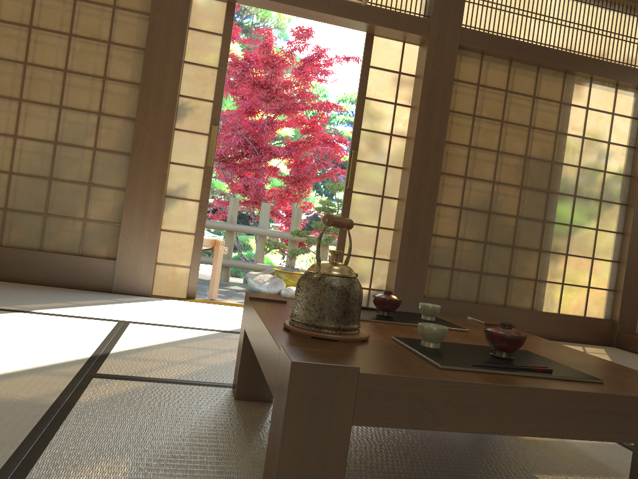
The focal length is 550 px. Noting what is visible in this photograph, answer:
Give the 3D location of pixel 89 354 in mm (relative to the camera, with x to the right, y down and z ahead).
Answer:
(-896, 449, 2157)

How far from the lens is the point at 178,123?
4.08 m

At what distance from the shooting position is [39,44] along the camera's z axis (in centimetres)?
377

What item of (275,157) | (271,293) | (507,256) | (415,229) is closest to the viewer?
(415,229)

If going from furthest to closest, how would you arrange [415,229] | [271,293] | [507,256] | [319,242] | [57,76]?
1. [271,293]
2. [507,256]
3. [415,229]
4. [57,76]
5. [319,242]

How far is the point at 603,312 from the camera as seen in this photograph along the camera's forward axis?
15.7 feet

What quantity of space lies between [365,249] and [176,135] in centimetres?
169

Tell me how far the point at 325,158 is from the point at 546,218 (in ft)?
21.1

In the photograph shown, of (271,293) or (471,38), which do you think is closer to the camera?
(471,38)

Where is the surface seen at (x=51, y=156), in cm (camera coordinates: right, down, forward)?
(-184, -57, 381)

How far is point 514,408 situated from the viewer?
1091 millimetres

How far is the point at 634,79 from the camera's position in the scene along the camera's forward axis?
15.3ft

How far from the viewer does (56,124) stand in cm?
380

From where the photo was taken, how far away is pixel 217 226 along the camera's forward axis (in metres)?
6.60

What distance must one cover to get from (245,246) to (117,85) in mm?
6630

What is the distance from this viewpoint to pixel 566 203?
467cm

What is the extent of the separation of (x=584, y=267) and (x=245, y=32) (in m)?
7.75

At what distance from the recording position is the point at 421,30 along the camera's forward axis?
167 inches

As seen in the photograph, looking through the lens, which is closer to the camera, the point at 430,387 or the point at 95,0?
the point at 430,387

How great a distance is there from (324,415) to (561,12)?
4671 mm

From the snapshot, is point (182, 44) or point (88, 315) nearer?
point (88, 315)

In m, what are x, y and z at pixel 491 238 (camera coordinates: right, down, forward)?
(1.41, -0.01, 4.53)

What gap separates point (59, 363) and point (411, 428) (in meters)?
1.45
